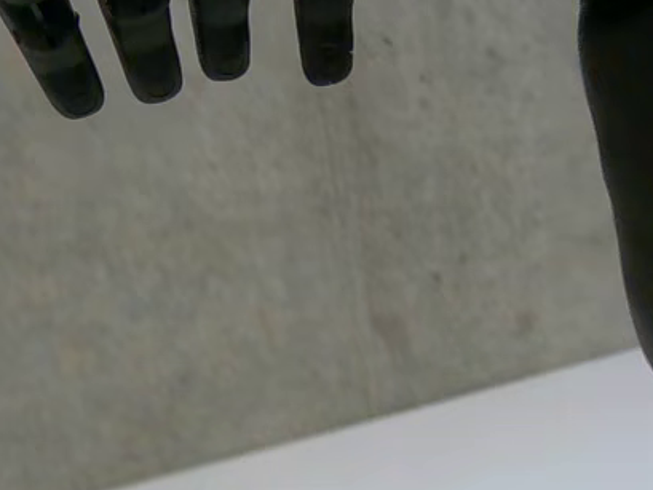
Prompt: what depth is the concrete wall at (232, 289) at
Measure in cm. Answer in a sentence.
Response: The estimated depth of the concrete wall at (232, 289) from the camera is 67.9 centimeters.

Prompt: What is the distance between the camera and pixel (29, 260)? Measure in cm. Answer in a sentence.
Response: In camera coordinates, pixel (29, 260) has a depth of 62.4 centimeters.

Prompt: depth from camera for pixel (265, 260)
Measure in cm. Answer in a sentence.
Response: The camera sees pixel (265, 260) at a depth of 68.6 centimeters.

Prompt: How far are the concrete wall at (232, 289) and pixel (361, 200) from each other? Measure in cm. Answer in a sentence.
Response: The distance from the concrete wall at (232, 289) to pixel (361, 200) is 17.5 centimeters.

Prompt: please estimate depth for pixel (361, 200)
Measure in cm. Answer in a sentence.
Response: Relative to the camera, pixel (361, 200) sits at a depth of 71.0 centimeters.

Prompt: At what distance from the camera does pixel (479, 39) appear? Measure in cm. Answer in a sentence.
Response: The distance between the camera and pixel (479, 39) comes out to 73.2 centimeters.

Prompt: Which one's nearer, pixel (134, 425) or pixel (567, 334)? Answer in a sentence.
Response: Of pixel (134, 425) and pixel (567, 334), the camera is closer to pixel (134, 425).

